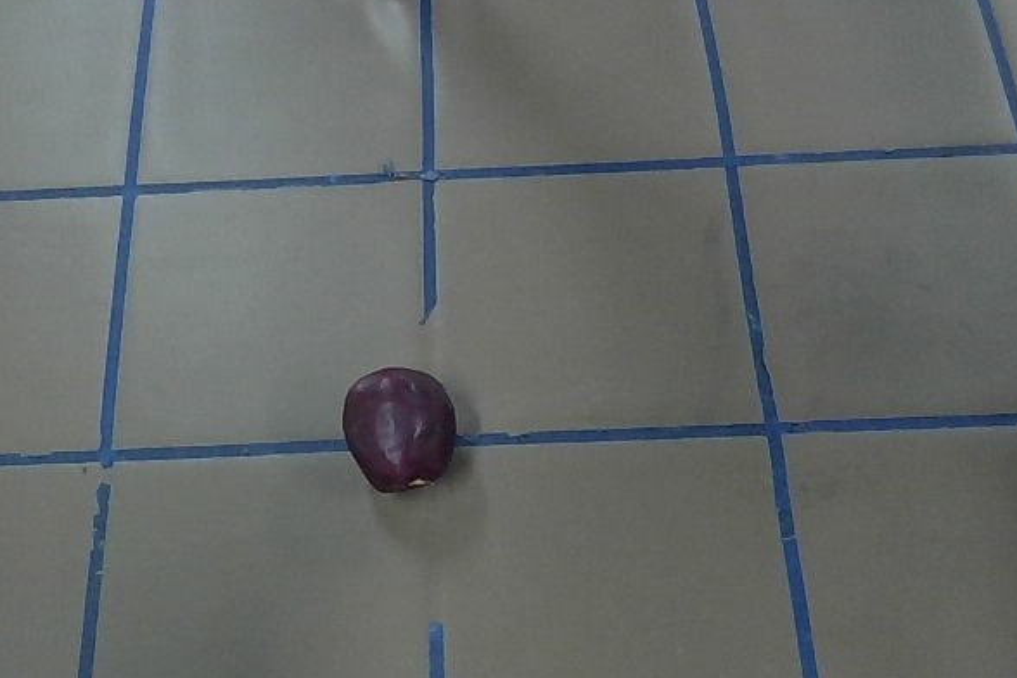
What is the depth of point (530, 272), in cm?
94.2
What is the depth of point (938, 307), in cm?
90.6
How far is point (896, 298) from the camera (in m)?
0.912
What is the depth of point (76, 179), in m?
1.000
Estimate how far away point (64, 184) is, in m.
1.000
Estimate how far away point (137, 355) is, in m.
0.935
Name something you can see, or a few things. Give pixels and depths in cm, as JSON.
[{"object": "dark red apple", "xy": [398, 424], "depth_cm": 81.6}]
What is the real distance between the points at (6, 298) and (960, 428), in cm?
72.8
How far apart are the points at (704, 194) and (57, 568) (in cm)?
57.1
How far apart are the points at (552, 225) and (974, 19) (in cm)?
41.2
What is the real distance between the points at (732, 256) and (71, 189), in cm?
53.7
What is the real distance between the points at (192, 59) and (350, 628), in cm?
53.1
